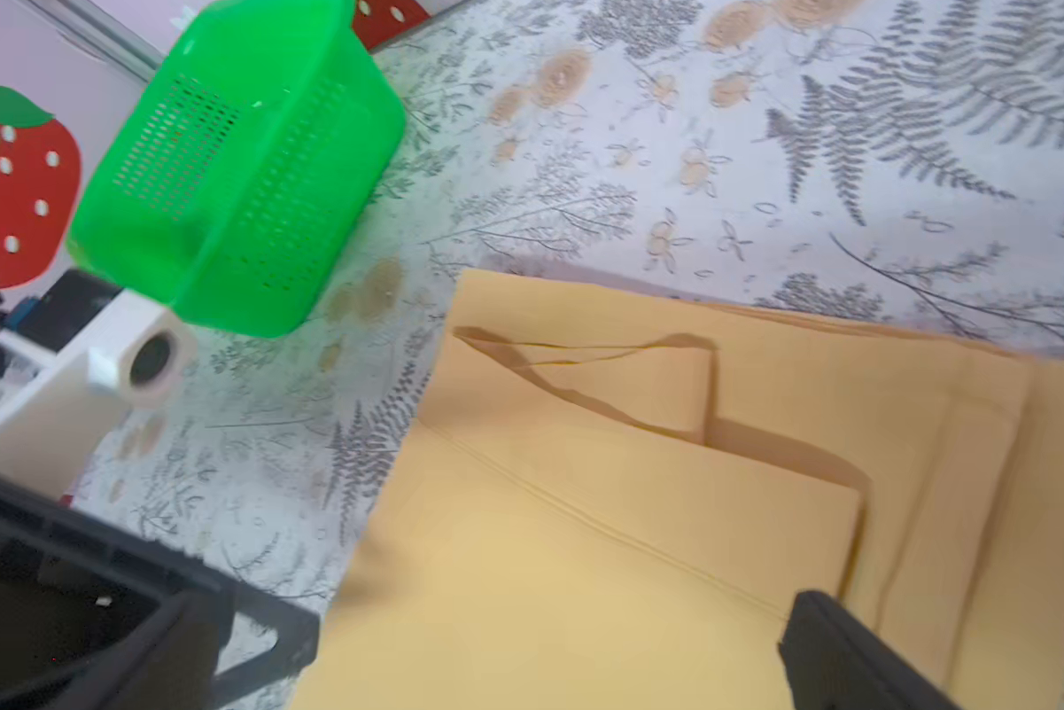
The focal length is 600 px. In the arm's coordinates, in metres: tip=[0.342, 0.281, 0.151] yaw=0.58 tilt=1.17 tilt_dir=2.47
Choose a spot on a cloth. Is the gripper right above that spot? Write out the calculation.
Cloth: pixel (541, 682)
Where the gripper would land: (761, 686)
Gap right in the picture ≈ -0.076 m
Gap up in the picture ≈ 0.003 m
Picture right, in the arm's axes = (cos(yaw), sin(yaw)) = (cos(0.58), sin(0.58)) = (0.836, 0.548)
Picture up, in the arm's axes = (-sin(yaw), cos(yaw)) = (-0.548, 0.836)
Move = gap right · picture right + gap up · picture up = -0.076 · (0.836, 0.548) + 0.003 · (-0.548, 0.836) = (-0.065, -0.039) m
Target = tip + move = (0.342, 0.281) + (-0.065, -0.039) = (0.277, 0.242) m
Length of the move = √((-0.065)² + (-0.039)²) = 0.076 m
Lined up (within 0.02 m)? 0.076 ≥ 0.02, so no
